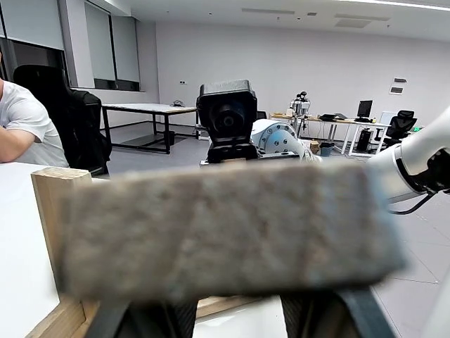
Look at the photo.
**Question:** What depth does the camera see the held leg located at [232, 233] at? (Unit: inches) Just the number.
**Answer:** 2.0

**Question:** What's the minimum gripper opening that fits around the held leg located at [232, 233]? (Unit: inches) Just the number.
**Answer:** 1.2

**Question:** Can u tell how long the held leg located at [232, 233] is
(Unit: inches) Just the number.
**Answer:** 3.4

